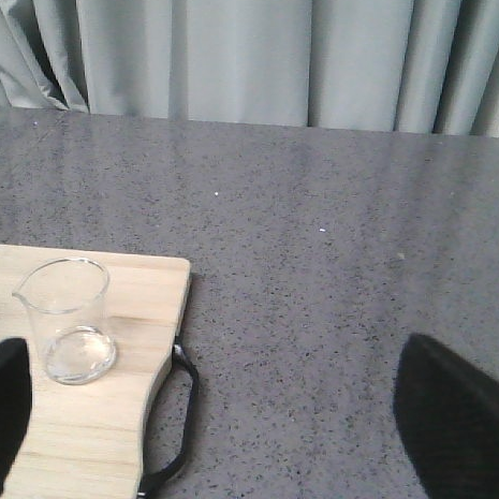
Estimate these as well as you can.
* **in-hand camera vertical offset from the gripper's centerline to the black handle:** 14.1 cm down
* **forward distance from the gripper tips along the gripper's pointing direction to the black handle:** 10.7 cm
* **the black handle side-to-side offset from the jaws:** 3.5 cm to the left
